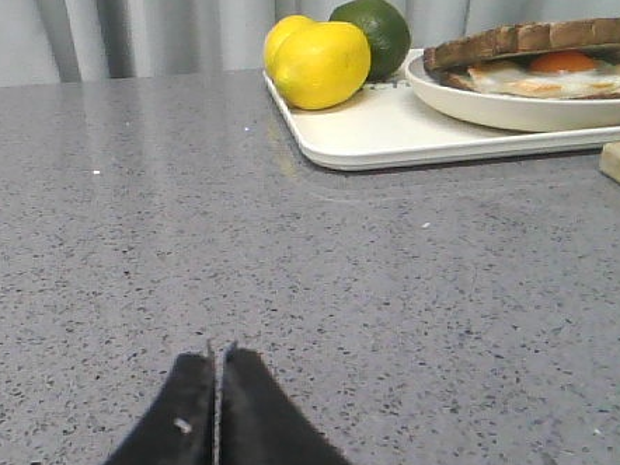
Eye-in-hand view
- Planning a pinch grasp: is the lemon @ (x=321, y=63) narrower than the 14 centimetres finger gap?
- Yep.
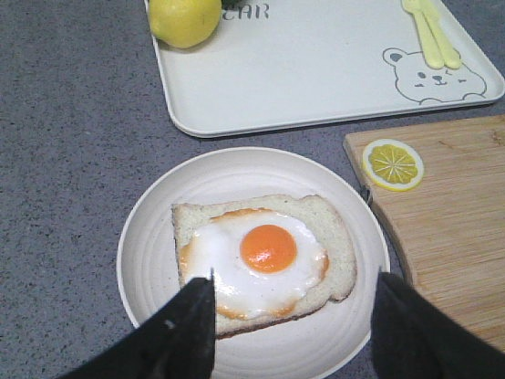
- Planning a pinch grasp: is the lemon slice @ (x=392, y=163) narrower than the 2 centimetres finger gap?
- Nope.
